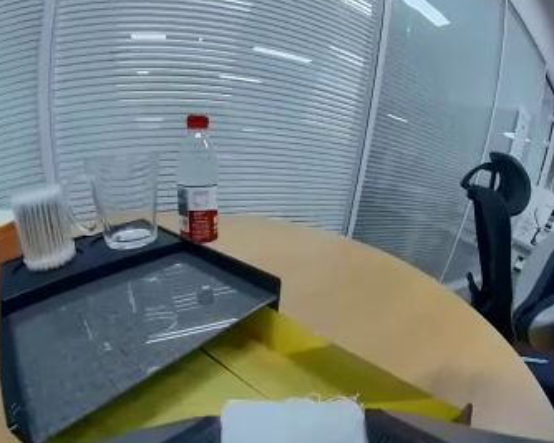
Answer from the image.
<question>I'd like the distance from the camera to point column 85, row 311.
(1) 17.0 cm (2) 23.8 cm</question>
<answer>(1) 17.0 cm</answer>
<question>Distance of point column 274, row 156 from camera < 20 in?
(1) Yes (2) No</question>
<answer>(2) No</answer>
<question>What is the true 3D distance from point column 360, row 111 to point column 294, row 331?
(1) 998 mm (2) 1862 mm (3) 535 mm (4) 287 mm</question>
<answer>(1) 998 mm</answer>
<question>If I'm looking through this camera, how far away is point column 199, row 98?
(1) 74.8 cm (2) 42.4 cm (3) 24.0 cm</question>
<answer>(1) 74.8 cm</answer>
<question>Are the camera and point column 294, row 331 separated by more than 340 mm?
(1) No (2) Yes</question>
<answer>(1) No</answer>
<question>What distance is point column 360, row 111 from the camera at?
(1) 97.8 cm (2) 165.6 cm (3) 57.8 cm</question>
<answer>(1) 97.8 cm</answer>
